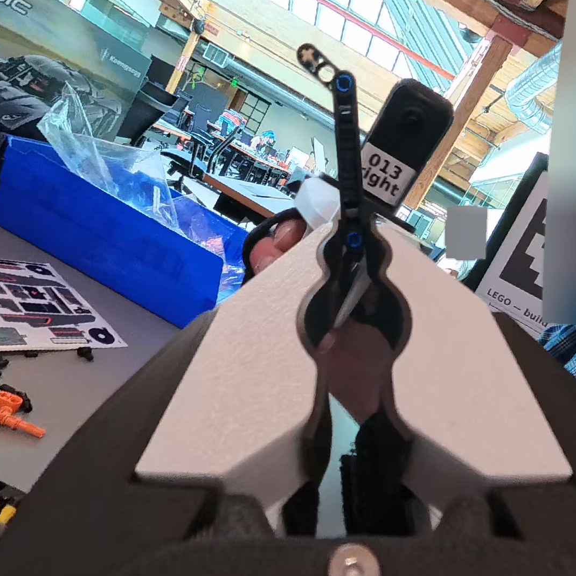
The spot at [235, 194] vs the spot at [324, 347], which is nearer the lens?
spot at [324, 347]

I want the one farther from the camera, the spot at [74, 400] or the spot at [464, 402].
spot at [74, 400]

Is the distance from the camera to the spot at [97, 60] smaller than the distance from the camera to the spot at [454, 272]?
Yes

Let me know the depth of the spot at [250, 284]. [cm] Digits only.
10.6

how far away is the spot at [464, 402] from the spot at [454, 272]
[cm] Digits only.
236.7

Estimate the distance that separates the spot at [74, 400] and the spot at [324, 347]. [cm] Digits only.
22.0

